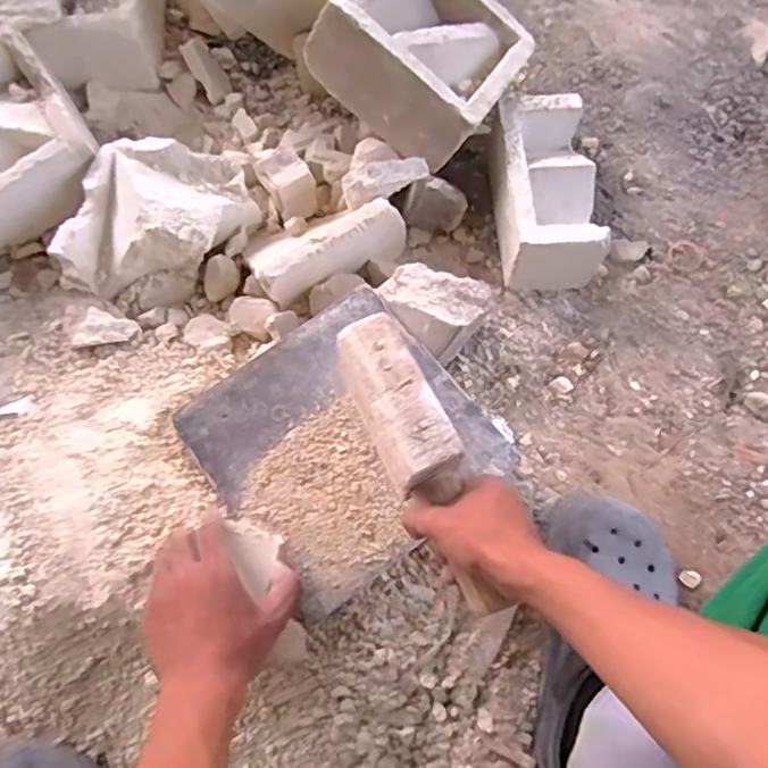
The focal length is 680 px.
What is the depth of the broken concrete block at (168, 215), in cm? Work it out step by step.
Endpoints: (211, 154), (127, 310)
Real span ≈ 20.5 cm
Span in pixels = √((211 - 127)² + (310 - 154)²) = 177 px
Depth = focal length · real span / span in pixels = 680 · 20.5 / 177 = 78.8 cm
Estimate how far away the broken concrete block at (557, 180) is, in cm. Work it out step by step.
Endpoints: (536, 94), (561, 289)
Real span ≈ 22.8 cm
Span in pixels = √((561 - 536)² + (289 - 94)²) = 197 px
Depth = focal length · real span / span in pixels = 680 · 22.8 / 197 = 78.7 cm
